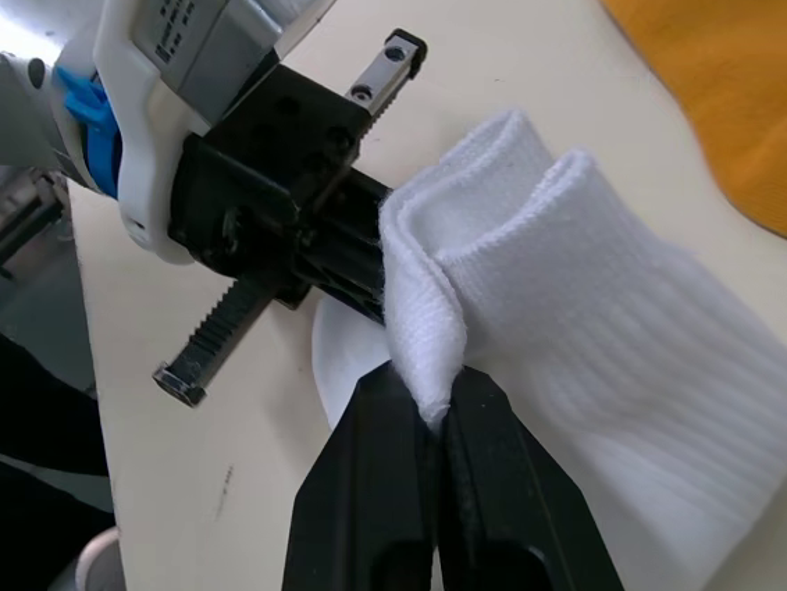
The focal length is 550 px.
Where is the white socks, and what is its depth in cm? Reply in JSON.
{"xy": [594, 365], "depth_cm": 9.2}
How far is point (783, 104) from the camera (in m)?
0.149
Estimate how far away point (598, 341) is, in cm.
9.2
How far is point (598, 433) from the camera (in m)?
0.098
